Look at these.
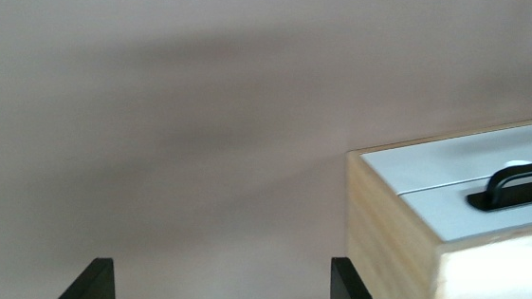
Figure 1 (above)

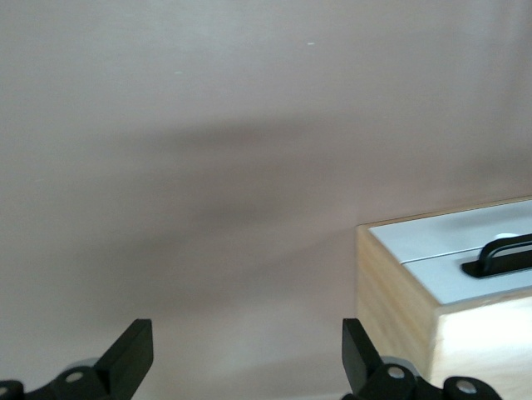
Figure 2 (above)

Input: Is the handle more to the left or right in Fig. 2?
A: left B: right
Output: B: right
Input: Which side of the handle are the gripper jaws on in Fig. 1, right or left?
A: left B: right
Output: A: left
